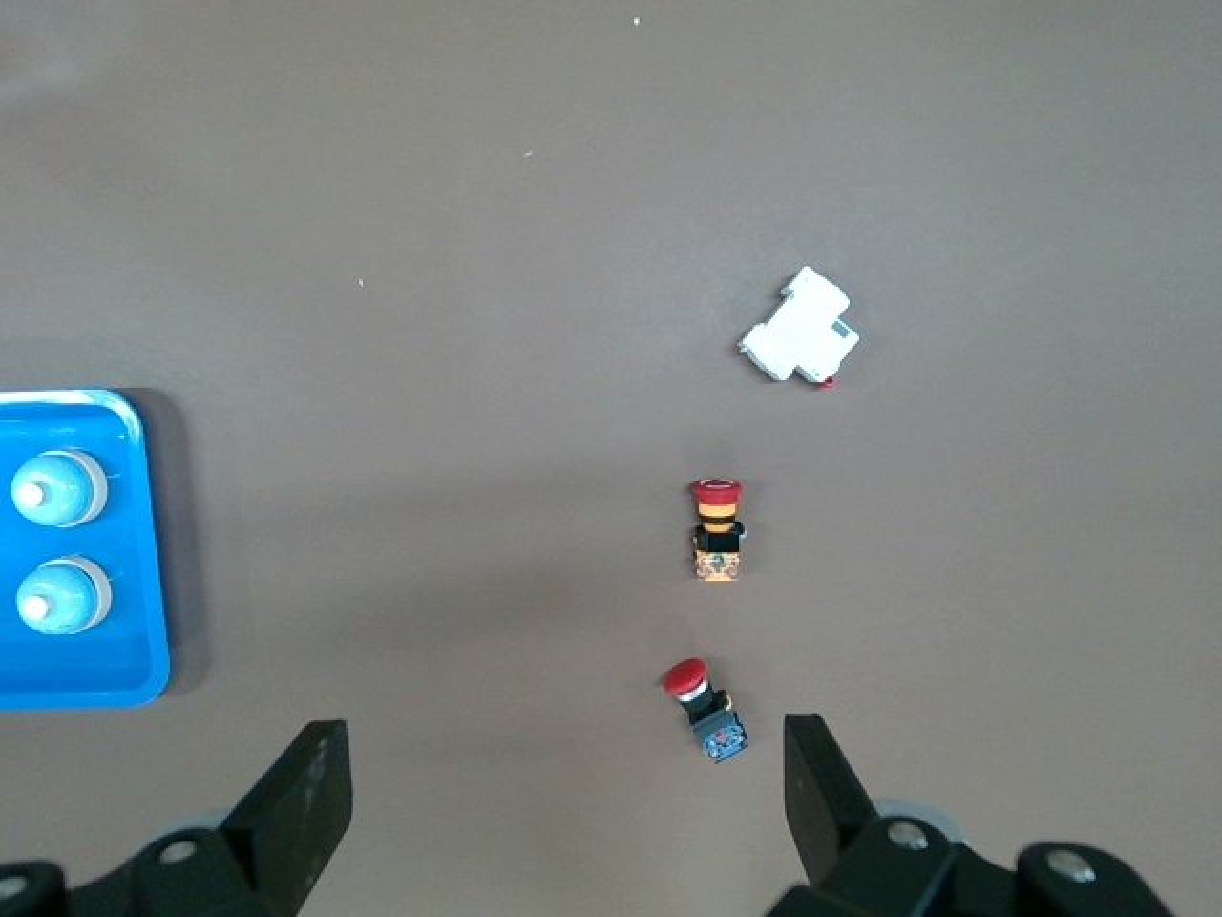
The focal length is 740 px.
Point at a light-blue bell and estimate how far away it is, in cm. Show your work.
Pixel: (58, 486)
Endpoints: (59, 451), (59, 526)
Apparent size = 526 − 451 = 75 px
Physical size ≈ 6.1 cm
Distance = focal length × physical size ÷ apparent size = 740 × 6.1 ÷ 75 = 60.2 cm
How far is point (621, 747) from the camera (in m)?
0.623
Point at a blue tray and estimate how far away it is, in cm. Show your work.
Pixel: (111, 663)
Endpoints: (84, 390), (84, 705)
Apparent size = 705 − 390 = 315 px
Physical size ≈ 26.4 cm
Distance = focal length × physical size ÷ apparent size = 740 × 26.4 ÷ 315 = 62.0 cm
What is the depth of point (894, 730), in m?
0.612
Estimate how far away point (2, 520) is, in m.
0.623
